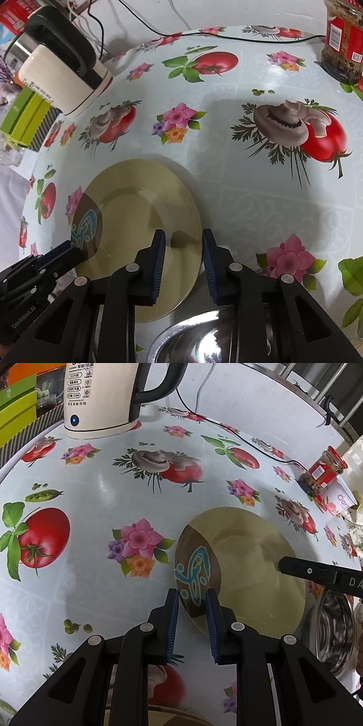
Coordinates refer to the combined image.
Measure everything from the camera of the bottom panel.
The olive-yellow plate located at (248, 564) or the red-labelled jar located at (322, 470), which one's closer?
the olive-yellow plate
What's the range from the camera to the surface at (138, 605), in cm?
12.8 centimeters
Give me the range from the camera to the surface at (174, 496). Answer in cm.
18.9 centimeters
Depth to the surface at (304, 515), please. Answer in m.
0.264 meters
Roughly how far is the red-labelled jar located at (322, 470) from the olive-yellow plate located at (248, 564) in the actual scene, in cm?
31.7 centimeters
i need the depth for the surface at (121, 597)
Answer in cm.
12.7 centimeters
